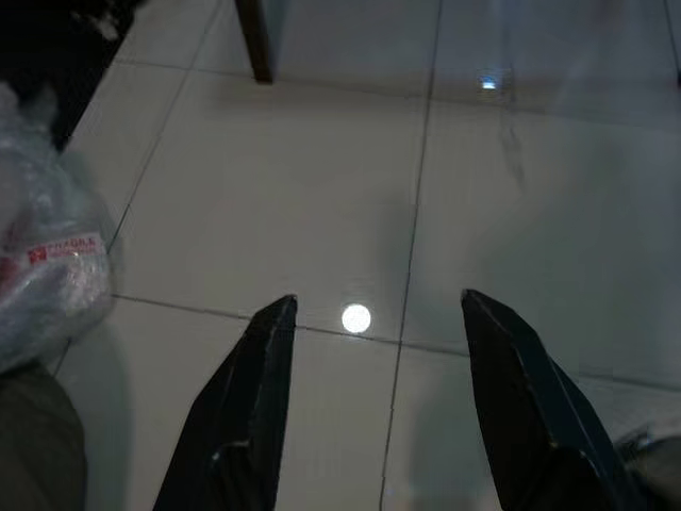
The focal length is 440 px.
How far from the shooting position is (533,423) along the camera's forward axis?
2.88 inches

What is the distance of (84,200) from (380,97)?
0.673 m

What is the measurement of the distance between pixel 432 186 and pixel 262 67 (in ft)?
1.552

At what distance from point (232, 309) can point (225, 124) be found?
1.449 ft

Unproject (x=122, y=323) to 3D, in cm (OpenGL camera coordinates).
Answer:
(-40.9, -12.9, -84.3)

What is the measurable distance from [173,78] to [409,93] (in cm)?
56.7

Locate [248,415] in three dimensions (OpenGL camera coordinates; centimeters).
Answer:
(-1.5, -2.6, -7.3)

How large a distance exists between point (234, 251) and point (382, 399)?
398 mm

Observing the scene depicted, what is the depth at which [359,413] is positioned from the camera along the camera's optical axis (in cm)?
74.7

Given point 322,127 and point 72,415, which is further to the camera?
point 322,127

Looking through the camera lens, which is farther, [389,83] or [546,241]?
[389,83]

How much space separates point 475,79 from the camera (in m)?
1.041

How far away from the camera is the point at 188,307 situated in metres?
0.848

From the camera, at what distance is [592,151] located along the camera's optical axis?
93.7 cm

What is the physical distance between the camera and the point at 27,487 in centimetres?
58.8

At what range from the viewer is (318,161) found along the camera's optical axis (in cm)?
96.5

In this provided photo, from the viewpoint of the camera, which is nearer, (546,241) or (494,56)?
(546,241)

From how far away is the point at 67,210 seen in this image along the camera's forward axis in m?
0.882

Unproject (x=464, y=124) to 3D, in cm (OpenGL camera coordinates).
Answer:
(27.2, 28.8, -99.0)

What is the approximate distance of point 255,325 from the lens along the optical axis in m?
0.098

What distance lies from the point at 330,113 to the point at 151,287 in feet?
1.762
